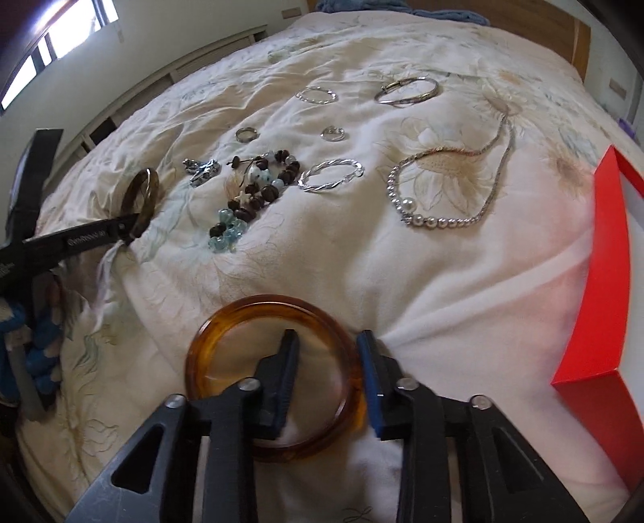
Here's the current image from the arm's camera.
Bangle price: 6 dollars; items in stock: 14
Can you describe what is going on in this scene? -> Several pieces of jewelry, including silver-coloured rings and bangles and some beaded pieces, are spread out on a bed with a pale floral cover. Black gripper jaws reach in from the bottom near a translucent amber ring, while another black gripper on the left holds a dark bangle. A red-edged object stands at the right.
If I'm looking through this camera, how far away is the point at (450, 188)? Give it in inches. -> About 5 in.
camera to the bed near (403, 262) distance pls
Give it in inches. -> I'd estimate 4 in.
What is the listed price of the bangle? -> The listed price of the bangle is 6 dollars.
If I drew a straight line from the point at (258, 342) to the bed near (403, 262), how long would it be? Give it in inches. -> Straight line: 3 in.
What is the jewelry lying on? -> A pale floral bedspread
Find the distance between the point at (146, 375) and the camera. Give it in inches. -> That's 3 in.
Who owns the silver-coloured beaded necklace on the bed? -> The photo can't tell us who owns it.
